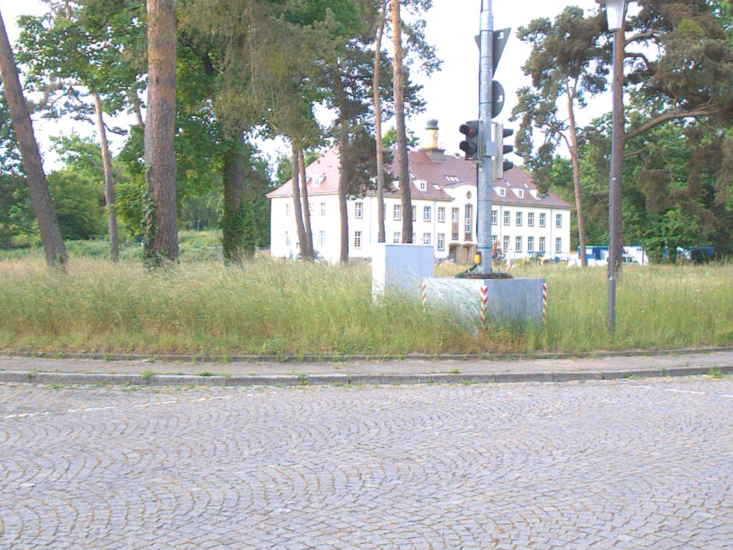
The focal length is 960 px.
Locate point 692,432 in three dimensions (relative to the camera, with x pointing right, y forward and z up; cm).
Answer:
(289, 857, -133)

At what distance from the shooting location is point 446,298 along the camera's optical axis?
48.7 ft

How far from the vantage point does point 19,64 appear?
25.7m

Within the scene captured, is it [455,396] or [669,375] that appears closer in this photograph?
[455,396]

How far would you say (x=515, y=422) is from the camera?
9066mm

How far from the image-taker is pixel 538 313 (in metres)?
15.0

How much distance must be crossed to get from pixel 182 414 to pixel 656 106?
2642 centimetres

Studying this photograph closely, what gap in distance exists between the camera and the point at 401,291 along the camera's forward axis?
15.1 metres

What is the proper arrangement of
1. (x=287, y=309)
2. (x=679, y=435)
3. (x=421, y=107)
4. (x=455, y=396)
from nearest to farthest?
(x=679, y=435) < (x=455, y=396) < (x=287, y=309) < (x=421, y=107)

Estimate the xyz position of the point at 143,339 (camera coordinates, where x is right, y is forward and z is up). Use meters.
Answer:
(-3.22, 13.76, -0.89)

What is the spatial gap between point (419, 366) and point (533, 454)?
582 cm

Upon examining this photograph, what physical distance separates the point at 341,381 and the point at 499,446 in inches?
185

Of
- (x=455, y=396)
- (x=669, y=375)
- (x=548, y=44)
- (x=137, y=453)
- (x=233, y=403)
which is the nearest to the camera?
(x=137, y=453)

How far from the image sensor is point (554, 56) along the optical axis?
3086 centimetres

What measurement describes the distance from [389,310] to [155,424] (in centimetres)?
661

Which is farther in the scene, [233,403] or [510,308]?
[510,308]

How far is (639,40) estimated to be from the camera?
30140mm

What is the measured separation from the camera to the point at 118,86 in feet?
82.3

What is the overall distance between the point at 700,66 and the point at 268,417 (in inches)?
954

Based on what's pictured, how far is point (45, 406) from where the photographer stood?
33.5ft

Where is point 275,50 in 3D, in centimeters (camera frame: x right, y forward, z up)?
(-170, 1768, 397)

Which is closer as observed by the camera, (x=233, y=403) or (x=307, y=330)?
(x=233, y=403)

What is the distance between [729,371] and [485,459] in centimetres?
777
